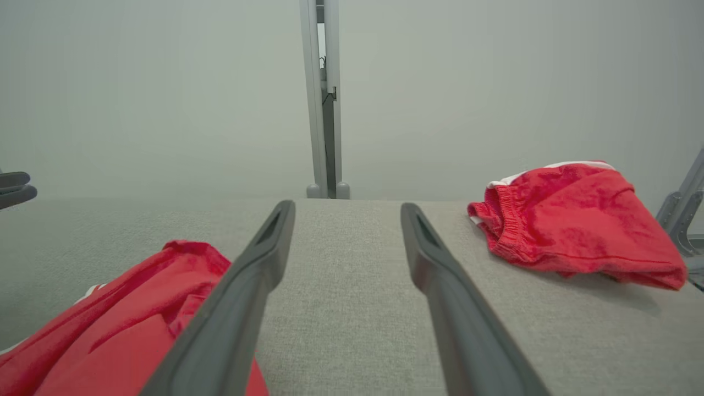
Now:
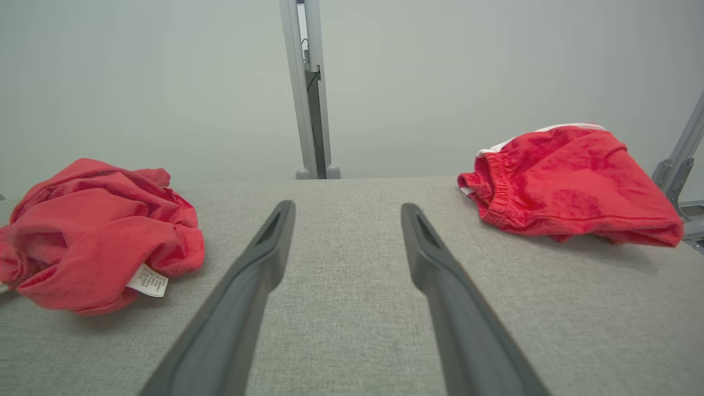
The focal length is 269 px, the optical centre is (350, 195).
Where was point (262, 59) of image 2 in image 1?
[281, 79]
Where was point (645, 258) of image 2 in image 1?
[650, 299]
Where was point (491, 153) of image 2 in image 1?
[502, 185]
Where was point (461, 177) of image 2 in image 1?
[471, 206]
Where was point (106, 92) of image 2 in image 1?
[131, 102]
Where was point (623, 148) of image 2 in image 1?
[631, 189]
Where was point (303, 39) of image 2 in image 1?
[321, 57]
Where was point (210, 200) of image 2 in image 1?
[228, 216]
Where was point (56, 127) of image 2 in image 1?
[79, 132]
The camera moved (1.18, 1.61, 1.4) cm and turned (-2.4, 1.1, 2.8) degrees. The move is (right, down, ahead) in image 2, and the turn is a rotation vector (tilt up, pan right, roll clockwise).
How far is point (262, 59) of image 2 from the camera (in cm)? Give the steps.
Match in image 1: (281, 79)
Lens distortion: small
Without the rotation = (281, 79) rotated by (2.4, -1.1, -2.8) degrees = (268, 68)
Shift in y = 68 − 59 = 9 px, too small to triangulate
Depth by eye ≈ 61.8 cm
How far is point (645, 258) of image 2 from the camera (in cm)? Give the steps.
Match in image 1: (650, 299)
Lens distortion: too large to triangulate
Depth by eye ≈ 24.0 cm
